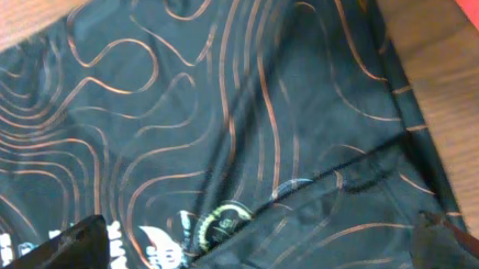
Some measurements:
The fabric @ <200, 114> lies to the gripper's left.
